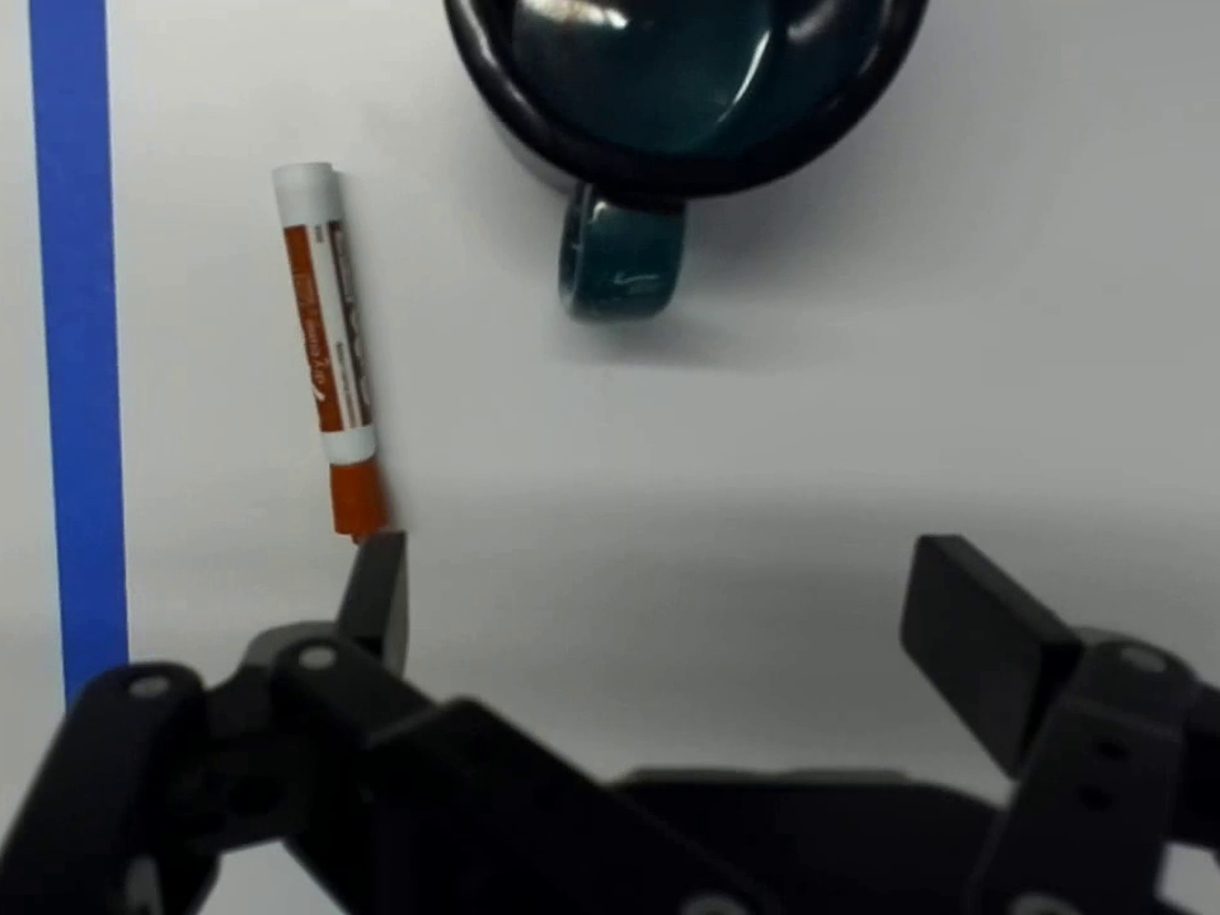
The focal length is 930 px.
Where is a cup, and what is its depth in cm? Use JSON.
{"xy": [666, 99], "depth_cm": 20.4}
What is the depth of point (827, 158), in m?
0.29
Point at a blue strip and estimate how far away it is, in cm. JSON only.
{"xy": [84, 618], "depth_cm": 32.9}
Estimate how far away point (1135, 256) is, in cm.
29.5
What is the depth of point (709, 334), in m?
0.30
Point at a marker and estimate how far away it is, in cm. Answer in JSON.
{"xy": [304, 182], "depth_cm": 28.6}
